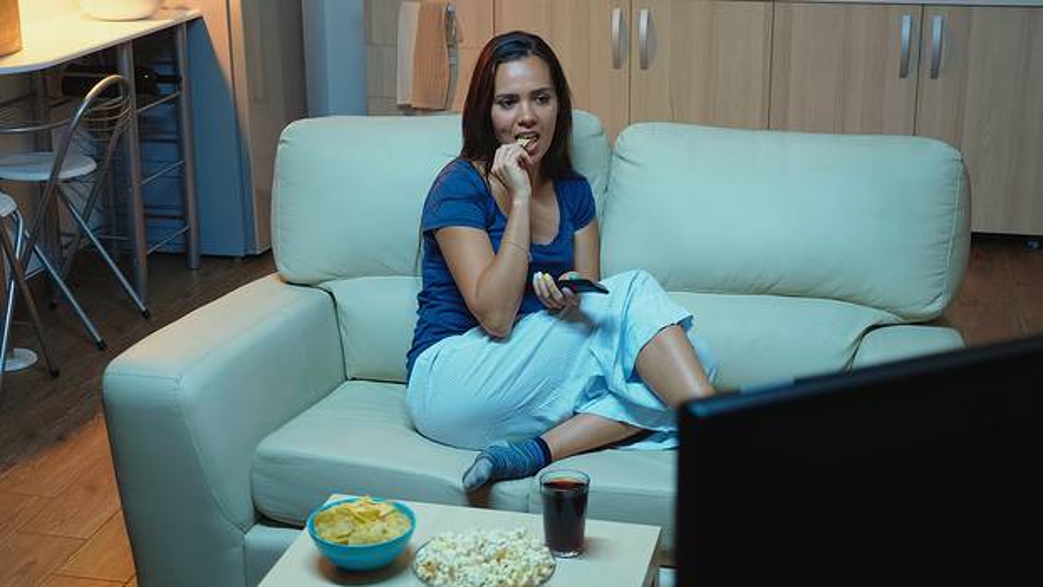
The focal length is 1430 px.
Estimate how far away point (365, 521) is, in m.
2.03
